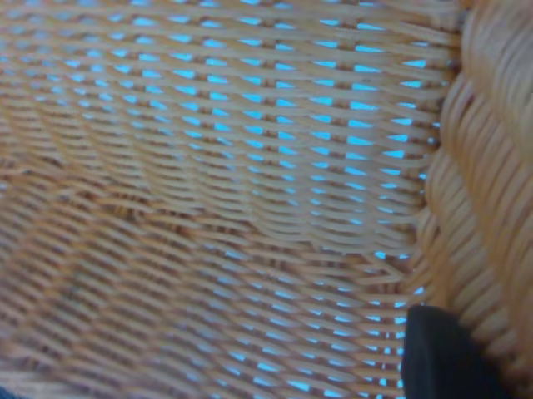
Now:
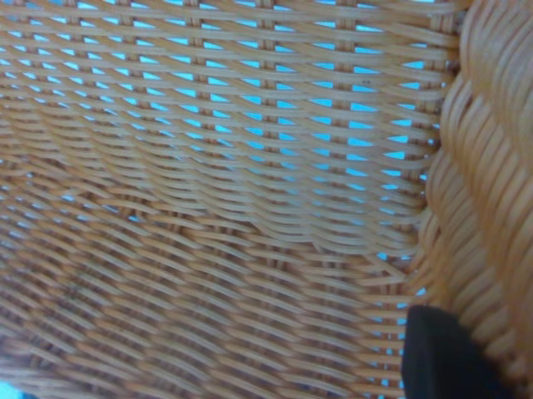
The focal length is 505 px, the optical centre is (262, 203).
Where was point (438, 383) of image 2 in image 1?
on the gripper
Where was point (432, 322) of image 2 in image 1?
on the gripper
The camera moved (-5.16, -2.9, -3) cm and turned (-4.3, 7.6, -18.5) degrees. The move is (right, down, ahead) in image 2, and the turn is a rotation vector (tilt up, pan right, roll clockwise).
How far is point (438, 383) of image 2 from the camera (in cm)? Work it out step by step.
Match in image 1: it moves with the camera, so can't triangulate
Depth ≈ 8.9 cm
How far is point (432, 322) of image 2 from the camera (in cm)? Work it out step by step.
Match in image 1: it moves with the camera, so can't triangulate
Depth ≈ 11.0 cm
